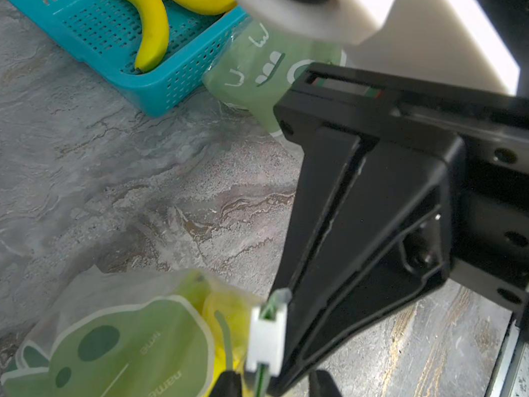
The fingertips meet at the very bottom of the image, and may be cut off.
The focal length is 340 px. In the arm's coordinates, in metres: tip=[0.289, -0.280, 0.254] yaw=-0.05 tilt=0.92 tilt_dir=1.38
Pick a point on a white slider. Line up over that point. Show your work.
White slider: at (266, 340)
Going straight down, the gripper lands at: (277, 390)
Error right in the image: about -0.004 m
Error up in the image: about 0.012 m
Image right, in the arm's axes = (cos(yaw), sin(yaw)) = (cos(-0.05), sin(-0.05)) = (0.999, -0.050)
Image up, in the arm's axes = (-sin(yaw), cos(yaw)) = (0.050, 0.999)
Move = error right * image right + error up * image up = -0.004 * (0.999, -0.050) + 0.012 * (0.050, 0.999) = (-0.003, 0.012) m
New position = tip + move = (0.289, -0.280) + (-0.003, 0.012) = (0.286, -0.268) m
Distance to move = sqrt((-0.003)^2 + 0.012^2) = 0.012 m
Lined up before moving (within 0.02 m)? 0.012 < 0.02, so yes
